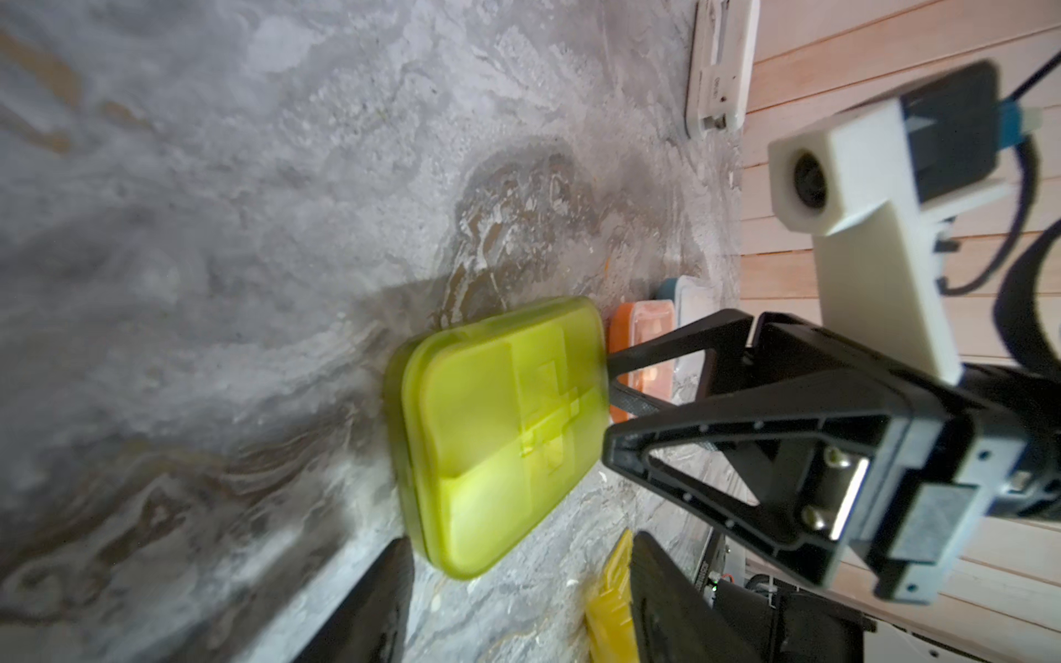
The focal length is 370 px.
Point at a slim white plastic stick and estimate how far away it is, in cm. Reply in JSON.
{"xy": [720, 63], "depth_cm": 27.4}
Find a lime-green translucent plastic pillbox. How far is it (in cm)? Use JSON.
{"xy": [493, 436], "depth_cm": 11.1}
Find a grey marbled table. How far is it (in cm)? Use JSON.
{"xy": [229, 229], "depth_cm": 7.6}
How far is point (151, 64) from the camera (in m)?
0.066
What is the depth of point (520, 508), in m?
0.122
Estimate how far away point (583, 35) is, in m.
0.171
